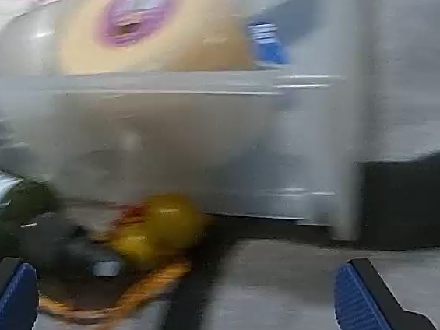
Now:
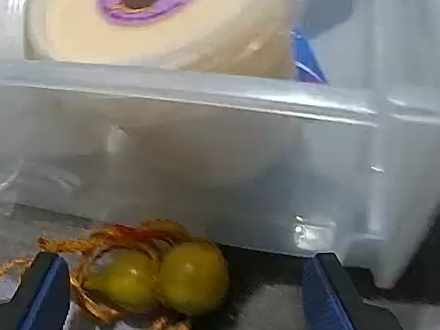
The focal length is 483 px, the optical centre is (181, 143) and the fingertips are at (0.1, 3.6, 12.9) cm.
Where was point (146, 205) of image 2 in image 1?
[156, 188]
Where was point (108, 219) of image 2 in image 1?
[128, 201]
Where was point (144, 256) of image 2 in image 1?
[150, 225]
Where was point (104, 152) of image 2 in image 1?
[121, 149]
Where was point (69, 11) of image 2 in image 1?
[79, 39]
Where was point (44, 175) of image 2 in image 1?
[77, 171]
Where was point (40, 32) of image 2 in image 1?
[59, 56]
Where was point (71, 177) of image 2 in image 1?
[97, 170]
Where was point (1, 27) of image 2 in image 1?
[31, 54]
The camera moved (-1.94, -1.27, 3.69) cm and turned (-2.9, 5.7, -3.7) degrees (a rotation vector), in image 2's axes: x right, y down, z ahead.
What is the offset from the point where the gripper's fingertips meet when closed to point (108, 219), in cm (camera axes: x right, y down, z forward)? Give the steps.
In image 1: (128, 201)
Lens distortion: small
Without the rotation = (128, 201) rotated by (2.9, -5.7, 3.7) degrees = (76, 172)
Disparity in y = 172 − 219 = -47 px
Pixels from centre = 172 − 143 = 29 px
Depth = (focal length × move down − pixels from centre × move ahead) ÷ disparity = (483 × (-1.27) − 29 × 3.69) ÷ (-47) = (-613.41 − 107.01) ÷ (-47) = -720.42 ÷ (-47) = 15.3 cm
Right of the camera = (x − centre x) × depth ÷ focal length = (108 − 181) × 15.3 ÷ 483 = -2.3 cm
Down from the camera = (y − centre y) × depth ÷ focal length = (219 − 143) × 15.3 ÷ 483 = 2.4 cm
From the fingertips = (right, down, depth) − fingertips = (-2.3, 2.4, 15.3) − (0.1, 3.6, 12.9) = (-2.4, -1.2, 2.4) cm
Is that point where the fingertips would close? no
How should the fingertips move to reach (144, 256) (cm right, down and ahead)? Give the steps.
In image 1: (150, 225)
Lens distortion: small
Without the rotation = (150, 225) rotated by (2.9, -5.7, 3.7) degrees = (97, 197)
Disparity in y = 197 − 256 = -59 px
Pixels from centre = 197 − 143 = 54 px
Depth = (focal length × move down − pixels from centre × move ahead) ÷ disparity = (483 × (-1.27) − 54 × 3.69) ÷ (-59) = (-613.41 − 199.26) ÷ (-59) = -812.67 ÷ (-59) = 13.8 cm
Right of the camera = (x − centre x) × depth ÷ focal length = (144 − 181) × 13.8 ÷ 483 = -1.1 cm
Down from the camera = (y − centre y) × depth ÷ focal length = (256 − 143) × 13.8 ÷ 483 = 3.2 cm
From the fingertips = (right, down, depth) − fingertips = (-1.1, 3.2, 13.8) − (0.1, 3.6, 12.9) = (-1.2, -0.4, 0.9) cm
Is that point where the fingertips would close? maybe
